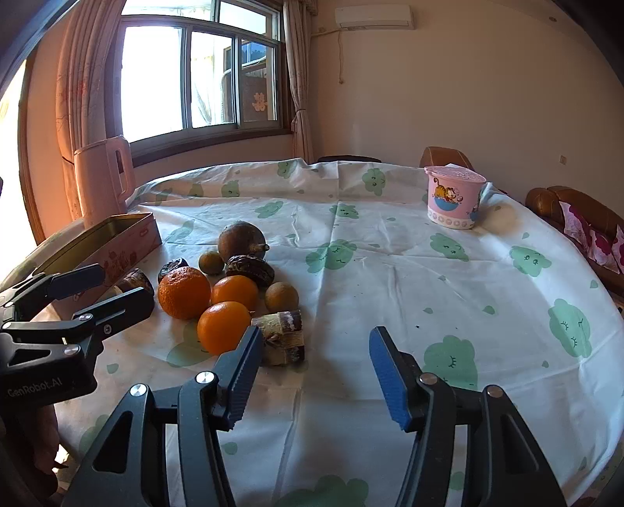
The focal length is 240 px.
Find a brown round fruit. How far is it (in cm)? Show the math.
Location: (280, 296)
Edges: (265, 298), (297, 295)
Apparent span = sqrt((297 - 265)^2 + (298 - 295)^2) = 32 px
True span: about 2.4 cm
Distance from the camera = focal length * true span / apparent span = 240 * 2.4 / 32 = 18.0 cm
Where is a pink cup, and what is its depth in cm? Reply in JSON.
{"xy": [453, 187], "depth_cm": 28.5}
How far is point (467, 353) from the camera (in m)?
0.137
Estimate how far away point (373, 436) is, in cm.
9.7
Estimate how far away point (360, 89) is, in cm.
190.3
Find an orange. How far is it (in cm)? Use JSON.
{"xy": [222, 326], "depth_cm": 13.3}
